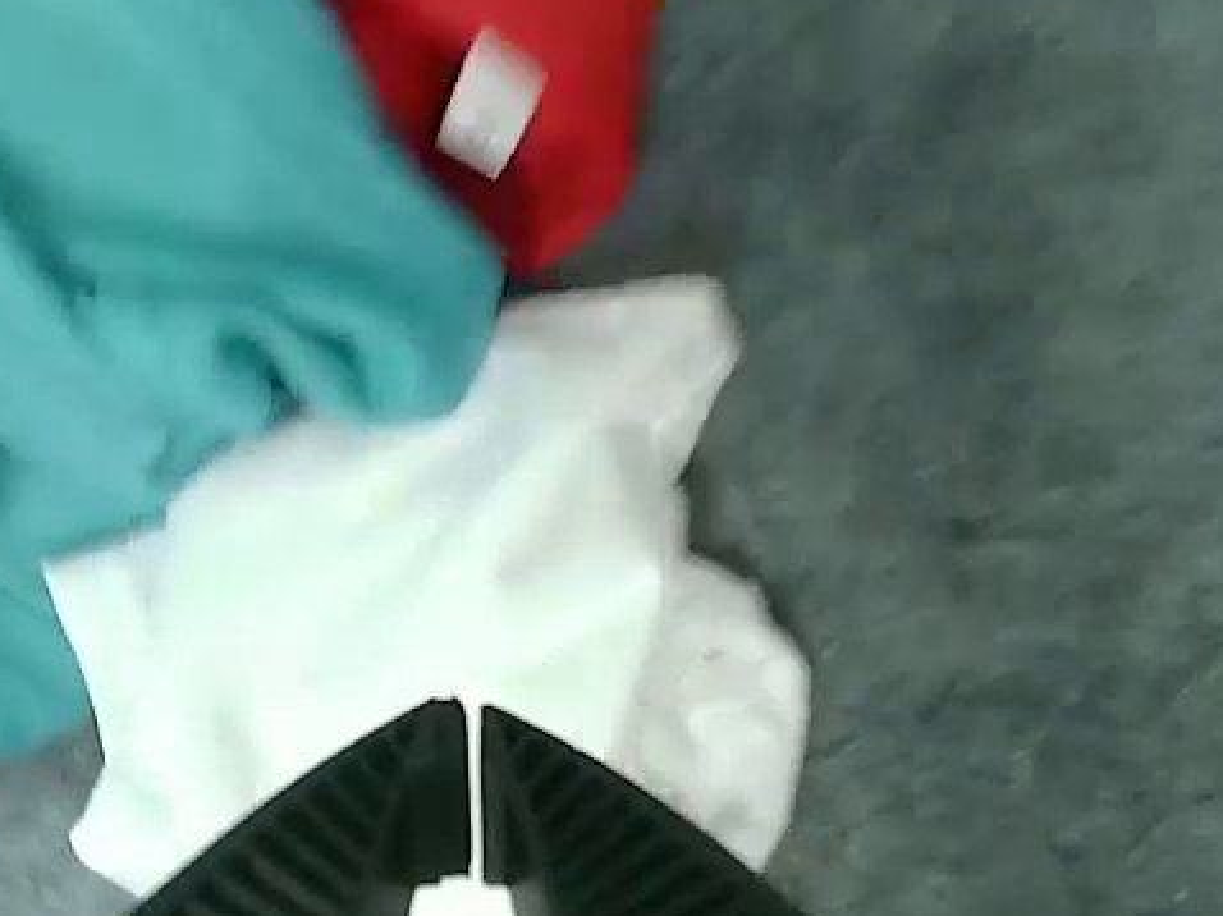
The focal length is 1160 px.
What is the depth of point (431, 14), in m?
0.19
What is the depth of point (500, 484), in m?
0.21
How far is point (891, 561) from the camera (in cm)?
23.6
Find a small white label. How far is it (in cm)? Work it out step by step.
Pixel: (500, 83)
Endpoints: (464, 159), (519, 49)
Apparent span = √((519 − 464)² + (159 − 49)²) = 123 px
True span ≈ 2.0 cm
Depth = focal length × true span / apparent span = 1160 × 2.0 / 123 = 18.9 cm
